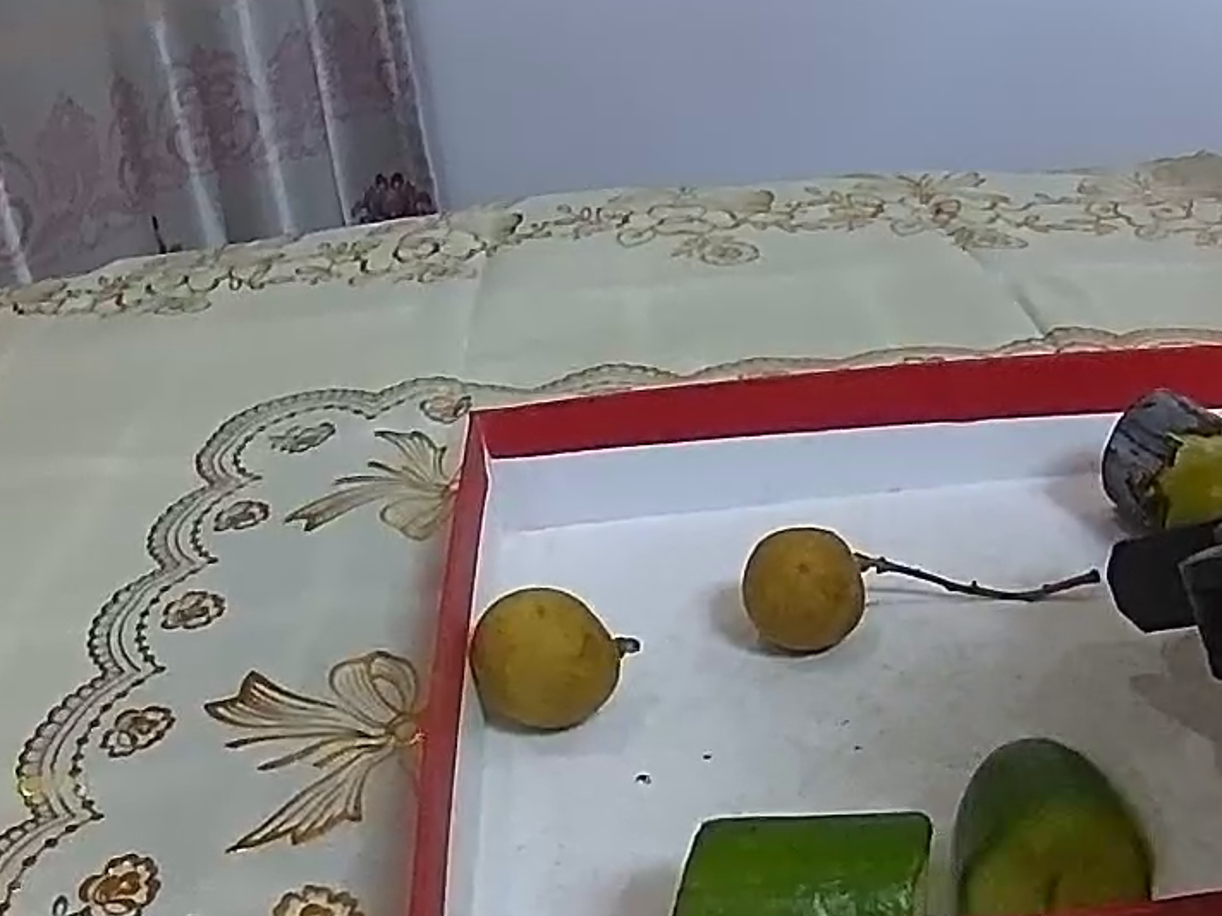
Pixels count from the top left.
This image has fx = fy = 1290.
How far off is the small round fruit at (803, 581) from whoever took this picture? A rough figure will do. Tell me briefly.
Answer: From the viewpoint of this photo, the small round fruit at (803, 581) is 27 cm away.
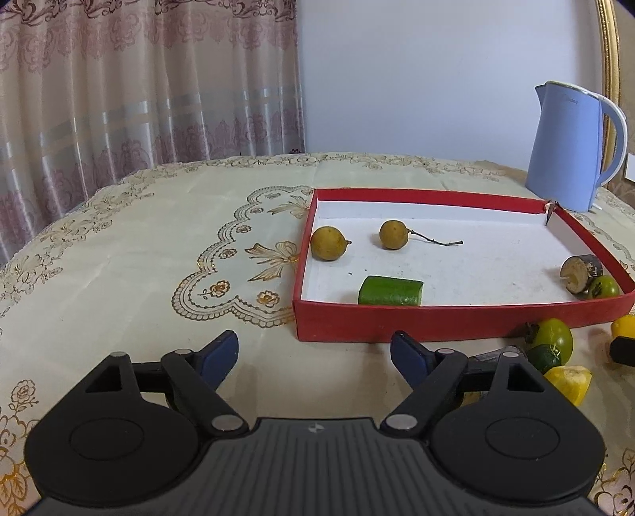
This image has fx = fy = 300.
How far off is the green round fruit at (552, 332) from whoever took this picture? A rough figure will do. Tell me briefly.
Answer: From the viewpoint of this photo, the green round fruit at (552, 332) is 14 cm away.
